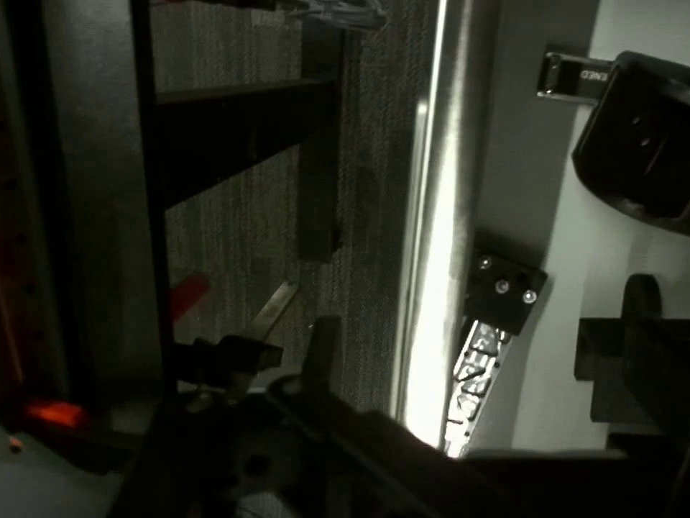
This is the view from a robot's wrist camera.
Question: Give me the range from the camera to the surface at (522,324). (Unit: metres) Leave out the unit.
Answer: 0.227

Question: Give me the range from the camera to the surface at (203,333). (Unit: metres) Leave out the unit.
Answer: 1.261

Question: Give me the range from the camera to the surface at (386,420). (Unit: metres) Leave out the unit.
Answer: 0.095

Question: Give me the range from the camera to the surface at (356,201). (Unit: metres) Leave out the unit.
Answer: 1.072

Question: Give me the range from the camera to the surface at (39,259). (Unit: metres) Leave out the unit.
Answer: 0.263

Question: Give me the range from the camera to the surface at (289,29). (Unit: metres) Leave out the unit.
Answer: 0.973

